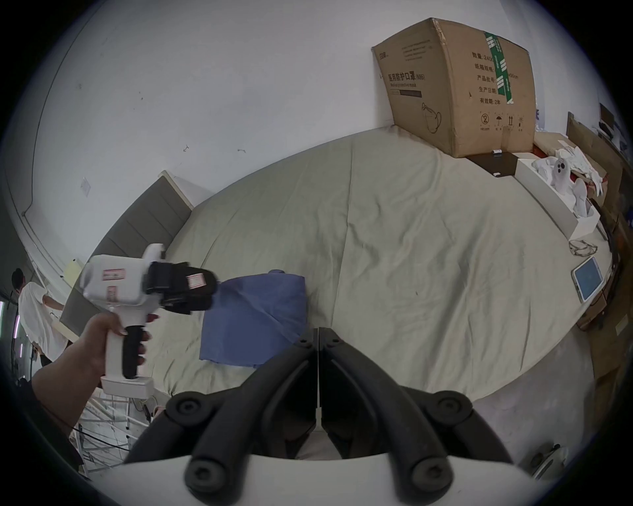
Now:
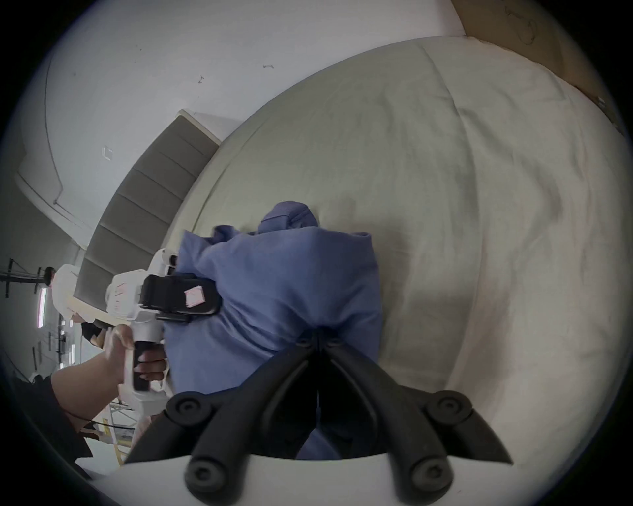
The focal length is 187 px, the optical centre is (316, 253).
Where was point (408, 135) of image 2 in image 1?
[323, 240]
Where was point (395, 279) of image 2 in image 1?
[314, 293]
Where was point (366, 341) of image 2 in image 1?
[307, 311]
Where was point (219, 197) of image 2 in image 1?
[217, 262]
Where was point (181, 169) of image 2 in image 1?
[161, 228]
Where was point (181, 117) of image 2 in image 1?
[163, 178]
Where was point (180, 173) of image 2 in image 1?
[160, 231]
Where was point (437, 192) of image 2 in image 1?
[329, 265]
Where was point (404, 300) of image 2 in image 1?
[317, 298]
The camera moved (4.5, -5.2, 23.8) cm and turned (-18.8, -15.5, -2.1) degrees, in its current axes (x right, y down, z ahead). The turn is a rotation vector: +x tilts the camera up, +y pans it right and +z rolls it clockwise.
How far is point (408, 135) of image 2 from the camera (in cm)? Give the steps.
Same point in image 1: (323, 240)
Lens distortion: too large to triangulate
Estimated depth: about 13.5 cm
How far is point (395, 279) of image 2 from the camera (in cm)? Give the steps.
Same point in image 1: (314, 293)
Lens distortion: small
Without the rotation = (314, 293) rotated by (18.8, 15.5, 2.1) degrees = (365, 232)
Parallax in y = 232 - 279 = -47 px
Pixels from centre = 232 - 253 = -21 px
Depth = (focal length * move down - pixels from centre * move ahead) / parallax = (187 * (-5.2) - (-21) * 23.8) / (-47) = (-972.4 - (-499.8)) / (-47) = -472.6 / (-47) = 10.1 cm
